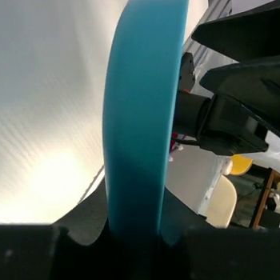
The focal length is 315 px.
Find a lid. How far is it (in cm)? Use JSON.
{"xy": [145, 95], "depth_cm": 6.1}
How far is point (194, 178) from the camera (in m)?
0.74
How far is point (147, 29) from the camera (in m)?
0.06
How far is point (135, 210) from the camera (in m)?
0.07
